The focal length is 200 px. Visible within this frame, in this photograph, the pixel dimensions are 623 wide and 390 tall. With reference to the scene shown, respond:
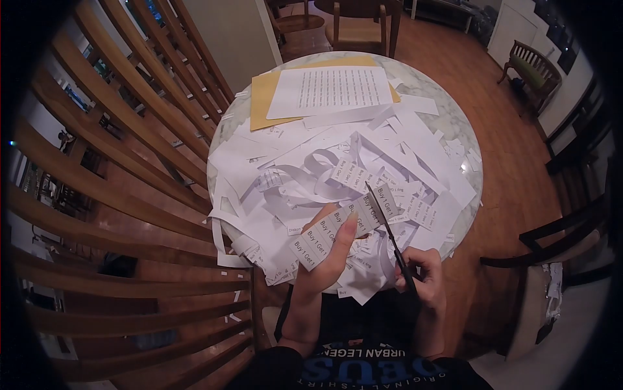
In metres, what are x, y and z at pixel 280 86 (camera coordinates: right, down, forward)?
(-0.096, -0.320, 0.489)

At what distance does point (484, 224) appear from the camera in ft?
2.882

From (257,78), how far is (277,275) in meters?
0.548

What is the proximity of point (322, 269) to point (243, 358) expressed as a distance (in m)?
1.039

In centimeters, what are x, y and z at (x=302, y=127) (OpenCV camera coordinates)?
(-2.6, -16.2, 42.5)

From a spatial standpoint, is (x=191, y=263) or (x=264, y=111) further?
(x=191, y=263)

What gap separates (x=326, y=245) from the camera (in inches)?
8.33

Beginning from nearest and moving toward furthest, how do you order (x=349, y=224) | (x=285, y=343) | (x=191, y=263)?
(x=349, y=224) < (x=285, y=343) < (x=191, y=263)

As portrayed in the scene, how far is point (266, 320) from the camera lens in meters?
0.519

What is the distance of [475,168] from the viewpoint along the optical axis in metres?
0.340

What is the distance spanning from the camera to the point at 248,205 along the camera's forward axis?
37.3 centimetres

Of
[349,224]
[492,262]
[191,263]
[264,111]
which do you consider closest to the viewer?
[349,224]

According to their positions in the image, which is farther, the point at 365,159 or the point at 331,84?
the point at 331,84

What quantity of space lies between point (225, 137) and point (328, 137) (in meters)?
0.263

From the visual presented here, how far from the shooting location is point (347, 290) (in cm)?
31.1

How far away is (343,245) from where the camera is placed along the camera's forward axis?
0.658ft

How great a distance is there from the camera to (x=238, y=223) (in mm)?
367

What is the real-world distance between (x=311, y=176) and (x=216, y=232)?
22.9 centimetres

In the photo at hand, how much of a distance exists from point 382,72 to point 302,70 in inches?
9.15

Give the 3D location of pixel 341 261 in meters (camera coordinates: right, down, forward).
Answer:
(0.028, 0.064, 0.204)

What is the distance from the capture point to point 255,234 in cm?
36.0

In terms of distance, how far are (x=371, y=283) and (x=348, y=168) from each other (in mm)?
198

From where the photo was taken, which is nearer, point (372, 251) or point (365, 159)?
point (372, 251)
